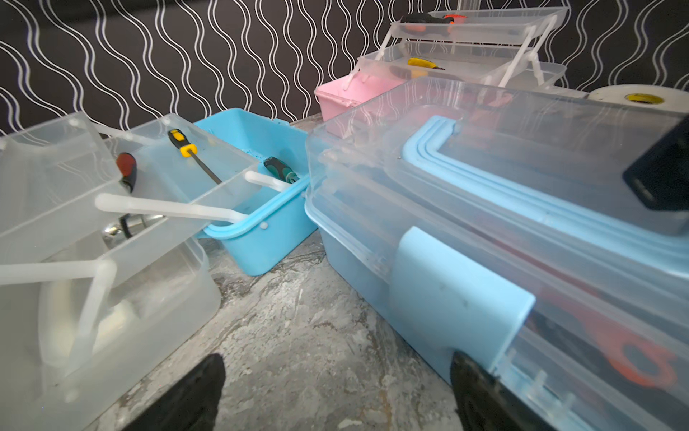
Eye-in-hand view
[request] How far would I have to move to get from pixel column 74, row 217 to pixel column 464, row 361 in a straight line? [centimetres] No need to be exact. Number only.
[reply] 20
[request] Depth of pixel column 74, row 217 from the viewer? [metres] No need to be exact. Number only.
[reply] 0.13
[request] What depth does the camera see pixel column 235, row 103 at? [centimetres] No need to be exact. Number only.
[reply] 49
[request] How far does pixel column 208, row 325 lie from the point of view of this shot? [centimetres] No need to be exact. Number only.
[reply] 21
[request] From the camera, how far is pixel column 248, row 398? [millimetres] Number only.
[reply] 167
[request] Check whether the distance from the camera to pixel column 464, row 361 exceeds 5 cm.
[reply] Yes.
